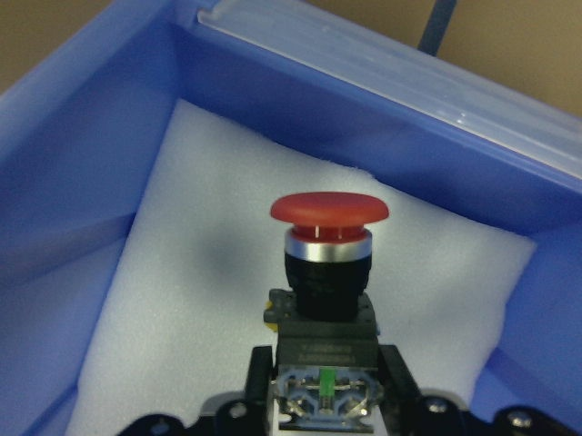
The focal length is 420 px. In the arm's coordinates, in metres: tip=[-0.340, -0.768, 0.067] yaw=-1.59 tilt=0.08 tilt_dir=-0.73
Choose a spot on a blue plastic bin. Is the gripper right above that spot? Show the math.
Blue plastic bin: pixel (302, 76)
Where the gripper would land: (323, 370)
Offset right in the picture ~ -0.006 m
Offset up in the picture ~ 0.108 m
Picture right, in the arm's axes = (cos(yaw), sin(yaw)) = (cos(-1.59), sin(-1.59)) = (-0.019, -1.000)
Picture up, in the arm's axes = (-sin(yaw), cos(yaw)) = (1.000, -0.019)
Move = offset right * picture right + offset up * picture up = -0.006 * (-0.019, -1.000) + 0.108 * (1.000, -0.019) = (0.108, 0.004) m
New position = tip + move = (-0.340, -0.768) + (0.108, 0.004) = (-0.232, -0.764) m
Distance to move = sqrt(0.108**2 + 0.004**2) = 0.108 m
Lined up (within 0.02 m)? 0.108 >= 0.02, so no
